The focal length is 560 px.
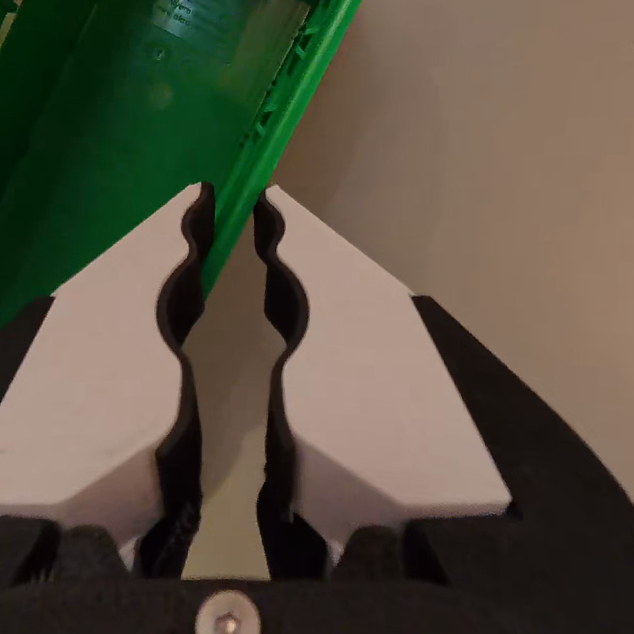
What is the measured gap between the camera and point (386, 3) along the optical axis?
21.5 centimetres

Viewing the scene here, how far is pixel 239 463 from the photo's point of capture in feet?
0.81

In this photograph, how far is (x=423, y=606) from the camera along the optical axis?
57 mm

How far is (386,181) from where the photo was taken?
0.759ft

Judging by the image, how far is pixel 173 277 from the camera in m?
0.10

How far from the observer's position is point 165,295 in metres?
0.09

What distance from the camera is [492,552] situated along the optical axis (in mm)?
67

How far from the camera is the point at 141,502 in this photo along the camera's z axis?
2.79 inches

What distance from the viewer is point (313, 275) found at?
0.10m
